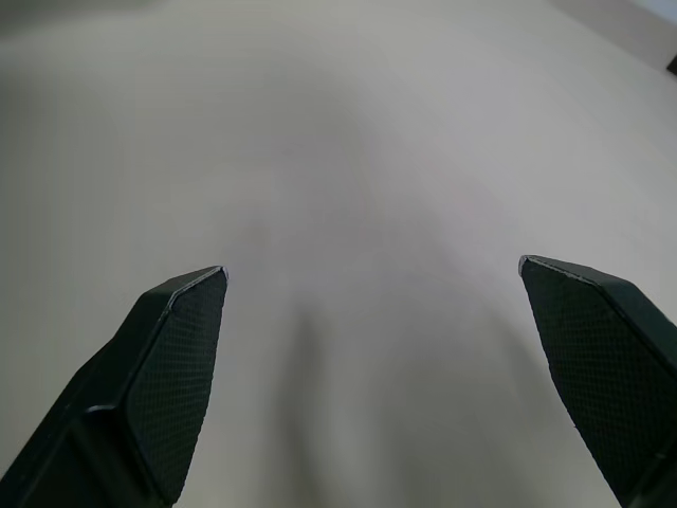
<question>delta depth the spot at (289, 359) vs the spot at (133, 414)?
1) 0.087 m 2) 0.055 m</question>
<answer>1) 0.087 m</answer>
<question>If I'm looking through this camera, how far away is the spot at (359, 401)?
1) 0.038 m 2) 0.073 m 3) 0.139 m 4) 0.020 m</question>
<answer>3) 0.139 m</answer>
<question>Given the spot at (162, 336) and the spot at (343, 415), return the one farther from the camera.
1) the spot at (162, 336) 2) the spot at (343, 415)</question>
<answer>2) the spot at (343, 415)</answer>
